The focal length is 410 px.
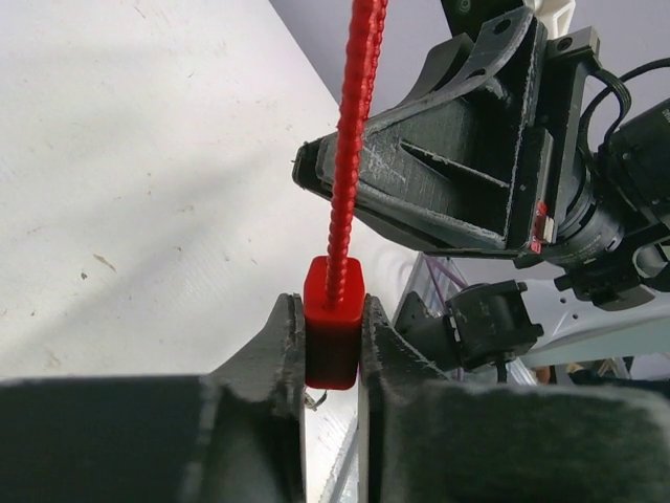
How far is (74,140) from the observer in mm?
276

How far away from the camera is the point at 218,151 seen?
15.13 inches

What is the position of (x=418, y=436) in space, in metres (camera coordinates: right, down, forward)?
(0.009, 0.021, 0.047)

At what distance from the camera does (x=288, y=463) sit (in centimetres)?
7.9

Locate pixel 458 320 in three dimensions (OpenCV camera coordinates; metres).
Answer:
(0.129, 0.068, 0.430)

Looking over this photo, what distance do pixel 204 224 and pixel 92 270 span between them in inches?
3.97

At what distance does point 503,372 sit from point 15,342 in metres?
0.391

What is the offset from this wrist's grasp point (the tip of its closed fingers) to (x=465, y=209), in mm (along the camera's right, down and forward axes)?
(50, -36, 9)

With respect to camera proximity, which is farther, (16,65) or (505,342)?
(505,342)

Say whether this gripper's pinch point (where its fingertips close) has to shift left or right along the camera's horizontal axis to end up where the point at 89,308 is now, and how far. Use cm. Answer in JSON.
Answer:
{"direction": "left", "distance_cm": 14.5}

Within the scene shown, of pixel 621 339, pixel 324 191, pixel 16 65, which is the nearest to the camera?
pixel 324 191

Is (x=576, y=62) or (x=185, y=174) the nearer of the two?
(x=576, y=62)

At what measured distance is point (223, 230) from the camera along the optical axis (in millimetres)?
349

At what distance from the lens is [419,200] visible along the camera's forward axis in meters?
0.145

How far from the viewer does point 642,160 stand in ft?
0.651

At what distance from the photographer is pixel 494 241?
149mm

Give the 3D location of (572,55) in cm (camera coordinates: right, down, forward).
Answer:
(9.6, -8.2, 16.5)

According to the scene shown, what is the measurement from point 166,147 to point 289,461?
0.316 meters

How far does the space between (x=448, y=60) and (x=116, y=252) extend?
8.96 inches

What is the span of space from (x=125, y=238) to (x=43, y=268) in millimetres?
55

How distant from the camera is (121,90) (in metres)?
0.325

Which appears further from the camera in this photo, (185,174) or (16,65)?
(185,174)

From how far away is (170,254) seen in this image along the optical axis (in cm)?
29.7

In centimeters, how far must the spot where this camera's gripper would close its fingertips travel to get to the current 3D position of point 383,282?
38.2

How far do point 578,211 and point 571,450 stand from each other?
20.1cm

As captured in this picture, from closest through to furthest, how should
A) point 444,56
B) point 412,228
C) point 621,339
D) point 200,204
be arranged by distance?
1. point 412,228
2. point 444,56
3. point 200,204
4. point 621,339

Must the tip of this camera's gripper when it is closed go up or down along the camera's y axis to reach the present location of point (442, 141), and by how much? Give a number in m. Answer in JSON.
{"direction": "up", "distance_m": 0.060}
